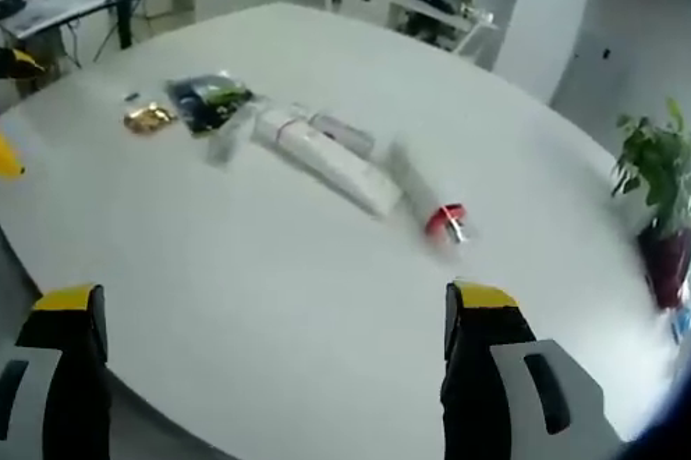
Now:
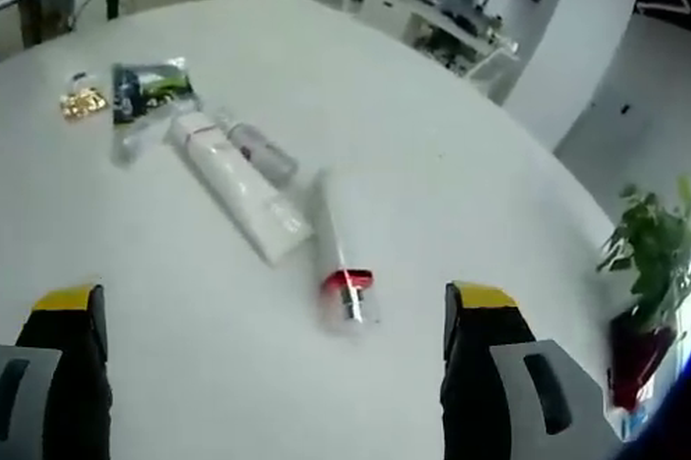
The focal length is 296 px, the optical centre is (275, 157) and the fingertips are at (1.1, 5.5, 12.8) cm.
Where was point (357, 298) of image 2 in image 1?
[457, 225]
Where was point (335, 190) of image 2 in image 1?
[414, 152]
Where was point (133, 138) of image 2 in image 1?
[228, 138]
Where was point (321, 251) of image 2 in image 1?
[416, 202]
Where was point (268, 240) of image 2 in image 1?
[378, 199]
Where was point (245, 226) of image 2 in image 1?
[354, 193]
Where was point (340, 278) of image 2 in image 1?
[441, 213]
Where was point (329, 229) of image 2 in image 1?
[420, 183]
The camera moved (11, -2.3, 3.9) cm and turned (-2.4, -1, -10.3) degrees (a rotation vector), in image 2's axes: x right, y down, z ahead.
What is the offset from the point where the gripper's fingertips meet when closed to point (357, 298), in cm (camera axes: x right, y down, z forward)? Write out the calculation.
In image 1: (457, 225)
Lens distortion: too large to triangulate
Depth by eye ≈ 21.1 cm
Right of the camera ≈ 6.5 cm
Down from the camera ≈ 11.3 cm
Offset = (right, down, depth) - fingertips = (6.5, 11.3, 21.1) - (1.1, 5.5, 12.8) = (5.4, 5.8, 8.3) cm
Between the fingers? no
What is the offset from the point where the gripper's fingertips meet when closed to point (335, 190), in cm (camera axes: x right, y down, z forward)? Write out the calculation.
In image 1: (414, 152)
Lens distortion: too large to triangulate
Depth by eye ≈ 28.5 cm
Right of the camera = (x - centre x) × depth / focal length = (335 - 275) × 28.5 / 296 = 5.8 cm
Down from the camera = (y - centre y) × depth / focal length = (190 - 157) × 28.5 / 296 = 3.2 cm
Offset = (right, down, depth) - fingertips = (5.8, 3.2, 28.5) - (1.1, 5.5, 12.8) = (4.7, -2.3, 15.7) cm
Between the fingers? no
